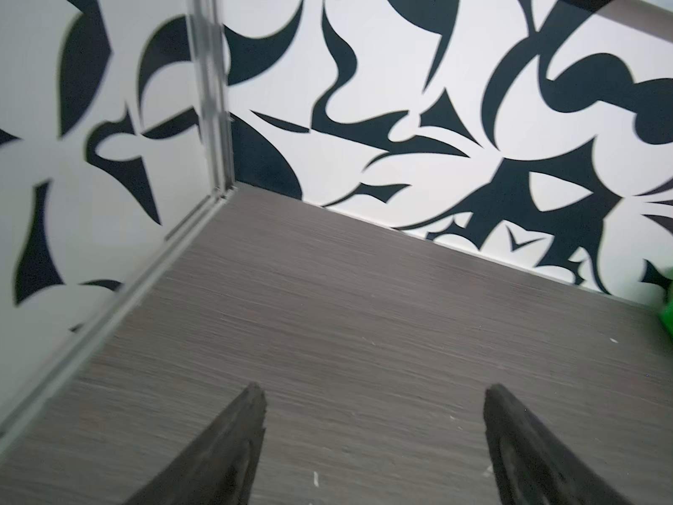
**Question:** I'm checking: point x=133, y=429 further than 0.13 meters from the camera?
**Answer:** Yes

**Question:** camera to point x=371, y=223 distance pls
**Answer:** 0.579 meters

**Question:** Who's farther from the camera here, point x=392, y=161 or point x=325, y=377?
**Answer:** Point x=392, y=161

